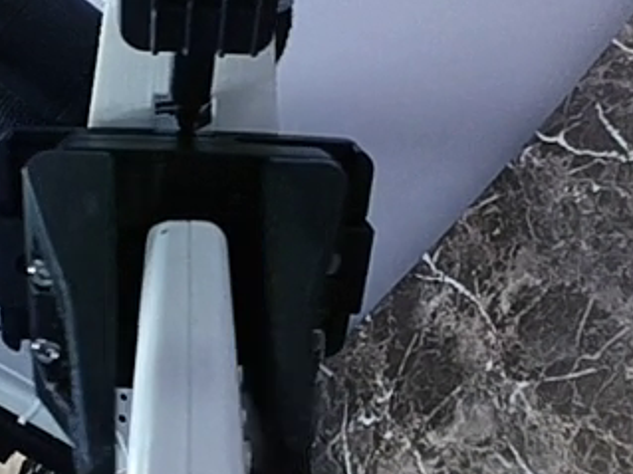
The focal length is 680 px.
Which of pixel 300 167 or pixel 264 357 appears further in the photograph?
pixel 300 167

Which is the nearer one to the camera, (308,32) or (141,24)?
(141,24)

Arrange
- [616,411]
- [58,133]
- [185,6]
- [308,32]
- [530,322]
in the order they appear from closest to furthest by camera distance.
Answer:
[185,6] → [58,133] → [616,411] → [530,322] → [308,32]

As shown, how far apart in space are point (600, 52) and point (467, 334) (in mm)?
333

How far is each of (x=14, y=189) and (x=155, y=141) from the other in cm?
4.0

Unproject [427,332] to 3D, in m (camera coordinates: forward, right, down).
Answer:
(0.587, 0.098, 0.082)

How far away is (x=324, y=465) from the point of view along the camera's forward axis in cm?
58.5

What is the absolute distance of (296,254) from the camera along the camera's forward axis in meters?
0.137

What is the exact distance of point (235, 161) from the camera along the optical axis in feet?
0.521

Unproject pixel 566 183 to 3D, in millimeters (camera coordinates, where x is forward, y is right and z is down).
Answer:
(548, 211, -44)

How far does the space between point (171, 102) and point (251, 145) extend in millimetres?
25

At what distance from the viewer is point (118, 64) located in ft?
0.595

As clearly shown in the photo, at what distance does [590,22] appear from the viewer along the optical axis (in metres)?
0.637

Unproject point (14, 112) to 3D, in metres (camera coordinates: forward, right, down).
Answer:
(0.223, -0.107, -0.046)

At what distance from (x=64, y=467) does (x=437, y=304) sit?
1.646 ft

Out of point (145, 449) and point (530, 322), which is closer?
point (145, 449)

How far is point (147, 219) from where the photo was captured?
0.157 m

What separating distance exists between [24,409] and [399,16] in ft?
1.551

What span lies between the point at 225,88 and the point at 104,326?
8.3 centimetres

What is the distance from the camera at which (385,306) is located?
2.188 feet

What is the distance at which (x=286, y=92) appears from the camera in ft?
2.065

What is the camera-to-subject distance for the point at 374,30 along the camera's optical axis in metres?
0.618

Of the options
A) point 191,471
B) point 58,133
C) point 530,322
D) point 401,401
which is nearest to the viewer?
point 191,471
